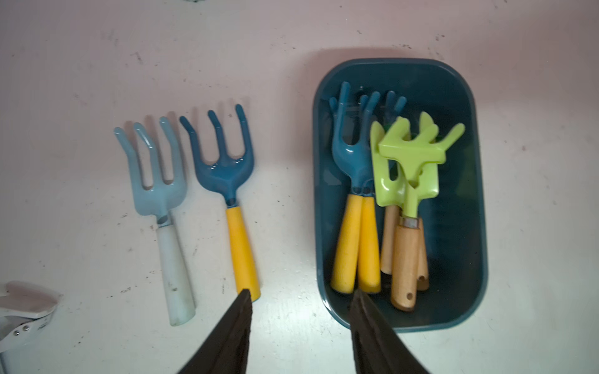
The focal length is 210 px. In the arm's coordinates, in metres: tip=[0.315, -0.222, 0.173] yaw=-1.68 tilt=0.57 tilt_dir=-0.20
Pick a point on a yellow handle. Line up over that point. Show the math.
Yellow handle: pixel (241, 249)
Spot straight below the gripper: (292, 242)
Gap right in the image ≈ -0.058 m
Gap up in the image ≈ -0.004 m
Image right, in the arm's axes = (cos(yaw), sin(yaw)) = (cos(-1.68), sin(-1.68)) = (-0.109, -0.994)
Image up, in the arm's axes = (-sin(yaw), cos(yaw)) = (0.994, -0.109)
Move = gap right × image right + gap up × image up = -0.058 × (-0.109, -0.994) + (-0.004) × (0.994, -0.109) = (0.002, 0.058) m
Goal = tip + move = (0.315, -0.222) + (0.002, 0.058) = (0.317, -0.164) m
Distance to move = √(0.002² + 0.058²) = 0.058 m
Lined up before the move (within 0.02 m)? 0.058 ≥ 0.02, so no
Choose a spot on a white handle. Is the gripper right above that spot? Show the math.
White handle: pixel (175, 274)
Spot straight below the gripper: (292, 242)
Gap right in the image ≈ -0.129 m
Gap up in the image ≈ -0.028 m
Image right, in the arm's axes = (cos(yaw), sin(yaw)) = (cos(-1.68), sin(-1.68)) = (-0.109, -0.994)
Image up, in the arm's axes = (-sin(yaw), cos(yaw)) = (0.994, -0.109)
Move = gap right × image right + gap up × image up = -0.129 × (-0.109, -0.994) + (-0.028) × (0.994, -0.109) = (-0.014, 0.131) m
Goal = tip + move = (0.315, -0.222) + (-0.014, 0.131) = (0.301, -0.091) m
Distance to move = √((-0.014)² + 0.131²) = 0.132 m
Lined up (within 0.02 m)? 0.132 ≥ 0.02, so no
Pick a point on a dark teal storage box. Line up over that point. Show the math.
Dark teal storage box: pixel (454, 253)
Spot straight below the gripper: (292, 242)
Gap right in the image ≈ 0.176 m
Gap up in the image ≈ -0.008 m
Image right, in the arm's axes = (cos(yaw), sin(yaw)) = (cos(-1.68), sin(-1.68)) = (-0.109, -0.994)
Image up, in the arm's axes = (-sin(yaw), cos(yaw)) = (0.994, -0.109)
Move = gap right × image right + gap up × image up = 0.176 × (-0.109, -0.994) + (-0.008) × (0.994, -0.109) = (-0.027, -0.174) m
Goal = tip + move = (0.315, -0.222) + (-0.027, -0.174) = (0.288, -0.396) m
Distance to move = √((-0.027)² + (-0.174)²) = 0.176 m
Lined up before the move (within 0.02 m)? 0.176 ≥ 0.02, so no
